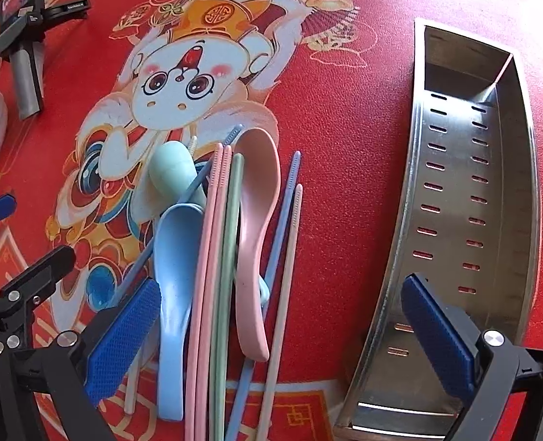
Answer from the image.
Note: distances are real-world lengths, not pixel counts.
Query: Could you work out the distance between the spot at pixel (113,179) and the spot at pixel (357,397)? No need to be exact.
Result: Roughly 24 centimetres
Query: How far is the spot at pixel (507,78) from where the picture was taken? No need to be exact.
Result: Roughly 17 centimetres
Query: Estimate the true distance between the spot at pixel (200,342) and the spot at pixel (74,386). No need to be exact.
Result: Roughly 13 centimetres
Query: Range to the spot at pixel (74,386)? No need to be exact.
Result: Roughly 5 centimetres
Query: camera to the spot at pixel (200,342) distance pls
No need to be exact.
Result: Roughly 17 centimetres
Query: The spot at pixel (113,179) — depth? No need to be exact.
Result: Roughly 23 centimetres
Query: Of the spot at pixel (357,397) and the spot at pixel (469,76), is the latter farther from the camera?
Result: Yes
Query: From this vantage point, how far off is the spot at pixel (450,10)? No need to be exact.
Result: Roughly 22 centimetres
